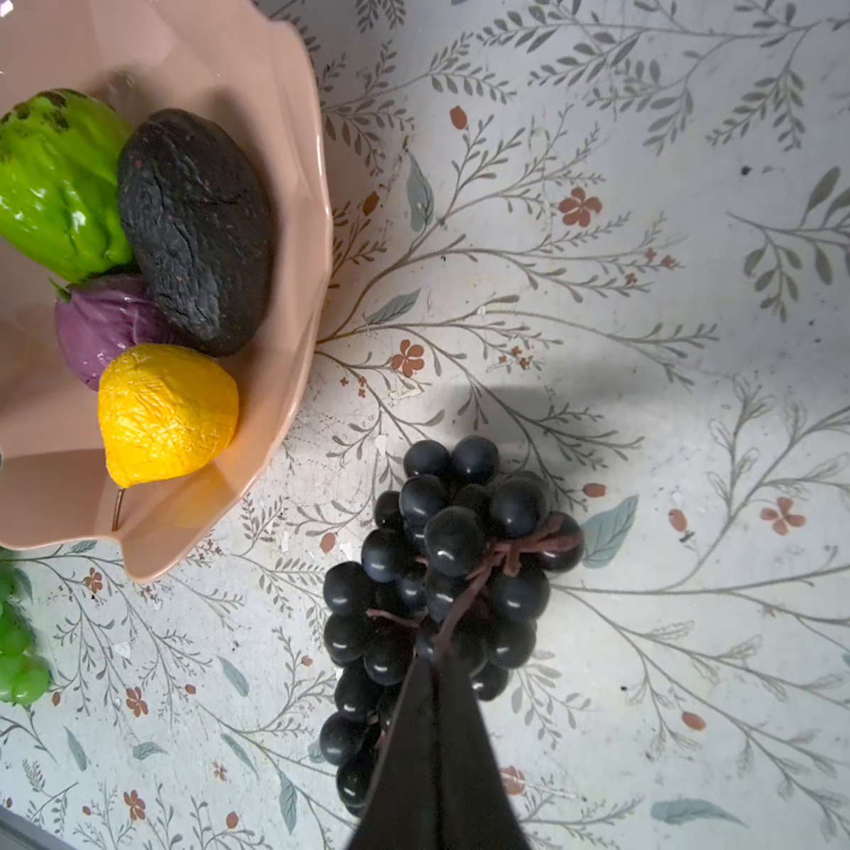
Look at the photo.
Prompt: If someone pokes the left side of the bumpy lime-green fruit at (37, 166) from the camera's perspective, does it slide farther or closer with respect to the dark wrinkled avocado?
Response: closer

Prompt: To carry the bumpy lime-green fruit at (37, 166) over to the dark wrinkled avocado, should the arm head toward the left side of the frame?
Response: no

